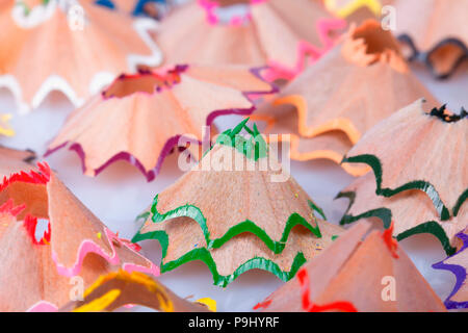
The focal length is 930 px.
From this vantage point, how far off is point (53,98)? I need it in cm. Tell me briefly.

Point (53,98) is at a depth of 10.8cm.

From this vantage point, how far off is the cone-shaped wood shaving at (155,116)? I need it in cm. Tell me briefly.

The cone-shaped wood shaving at (155,116) is at a depth of 9.0cm.

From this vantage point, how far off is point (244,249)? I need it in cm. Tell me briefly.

Point (244,249) is at a depth of 7.5cm.

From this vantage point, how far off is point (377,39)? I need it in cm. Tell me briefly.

Point (377,39) is at a depth of 9.3cm.

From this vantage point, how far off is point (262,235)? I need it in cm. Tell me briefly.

Point (262,235) is at a depth of 7.4cm.

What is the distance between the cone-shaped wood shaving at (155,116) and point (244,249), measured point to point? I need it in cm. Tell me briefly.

The real-world distance between the cone-shaped wood shaving at (155,116) and point (244,249) is approximately 2.1cm.

